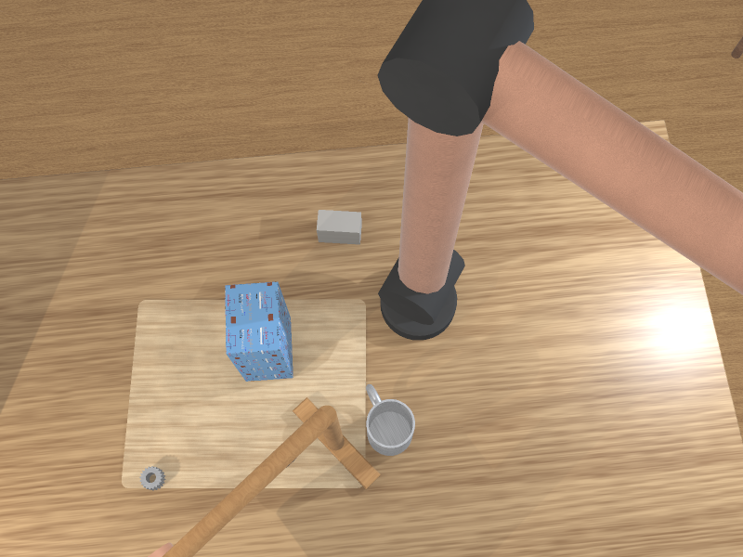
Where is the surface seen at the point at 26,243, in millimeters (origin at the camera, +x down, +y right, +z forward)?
(-57, -564, 1344)

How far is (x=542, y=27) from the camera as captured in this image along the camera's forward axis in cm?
251.7

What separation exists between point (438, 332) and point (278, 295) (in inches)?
11.06

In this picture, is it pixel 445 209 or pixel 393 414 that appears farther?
pixel 393 414

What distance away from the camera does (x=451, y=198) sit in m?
0.850

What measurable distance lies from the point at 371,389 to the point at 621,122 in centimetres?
63.8

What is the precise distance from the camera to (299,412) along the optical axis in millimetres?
1236

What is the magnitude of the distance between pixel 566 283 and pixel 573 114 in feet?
2.314

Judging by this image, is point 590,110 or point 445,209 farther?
point 445,209

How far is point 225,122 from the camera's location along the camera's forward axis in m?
2.418

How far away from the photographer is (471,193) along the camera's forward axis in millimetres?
1368

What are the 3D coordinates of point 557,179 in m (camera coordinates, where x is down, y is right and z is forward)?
(-0.165, 0.311, 1.375)

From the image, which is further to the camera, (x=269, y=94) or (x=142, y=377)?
(x=269, y=94)

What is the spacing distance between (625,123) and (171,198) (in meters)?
0.895

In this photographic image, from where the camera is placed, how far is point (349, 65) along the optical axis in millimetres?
2478

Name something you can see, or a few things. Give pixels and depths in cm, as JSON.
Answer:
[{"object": "box", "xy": [258, 331], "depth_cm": 110.7}, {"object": "gear", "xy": [157, 481], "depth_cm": 119.5}]

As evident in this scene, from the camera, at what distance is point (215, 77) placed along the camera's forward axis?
246.8cm

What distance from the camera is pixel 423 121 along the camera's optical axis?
68.1cm
